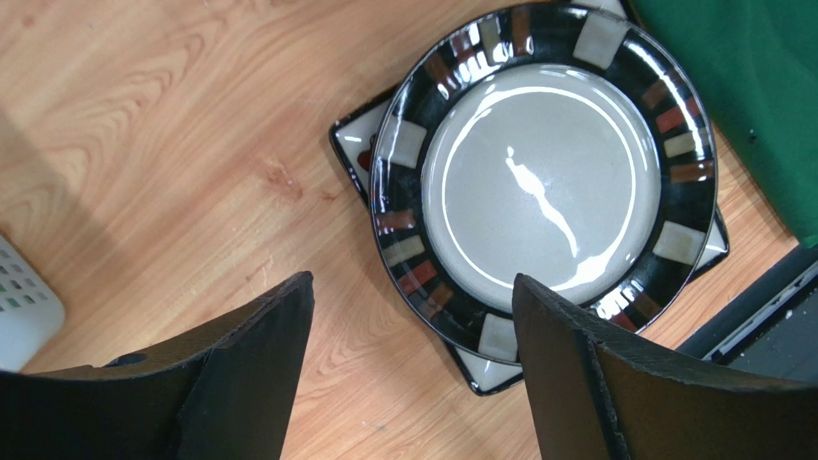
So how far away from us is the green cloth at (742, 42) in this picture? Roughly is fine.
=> Looks like 263 mm.
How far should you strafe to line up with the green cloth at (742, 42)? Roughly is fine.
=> Should be 209 mm right.
